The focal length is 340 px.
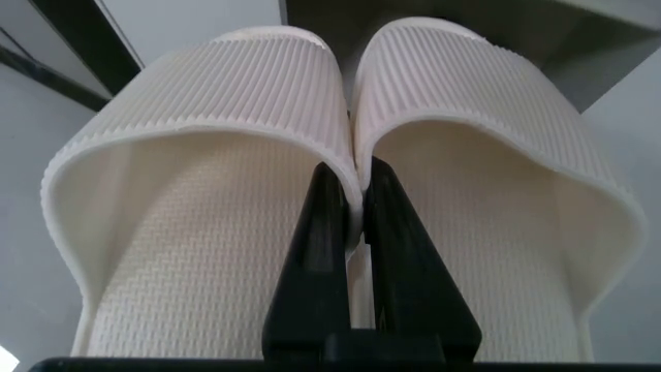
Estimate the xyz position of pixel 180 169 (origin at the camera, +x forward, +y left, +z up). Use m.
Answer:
(0.169, 0.073, 0.007)

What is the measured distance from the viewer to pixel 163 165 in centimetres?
16.2

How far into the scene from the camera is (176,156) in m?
0.17

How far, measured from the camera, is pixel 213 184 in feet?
0.56

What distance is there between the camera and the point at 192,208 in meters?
0.17

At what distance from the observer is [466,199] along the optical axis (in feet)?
0.50

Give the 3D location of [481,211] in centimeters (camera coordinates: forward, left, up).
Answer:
(15.2, -7.0, -1.2)

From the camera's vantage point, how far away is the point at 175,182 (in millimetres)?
168

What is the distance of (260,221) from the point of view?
0.540ft

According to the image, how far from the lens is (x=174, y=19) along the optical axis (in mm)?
328

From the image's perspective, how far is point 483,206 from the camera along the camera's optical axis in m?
0.15

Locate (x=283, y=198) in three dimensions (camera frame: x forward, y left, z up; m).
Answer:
(0.169, 0.021, -0.007)
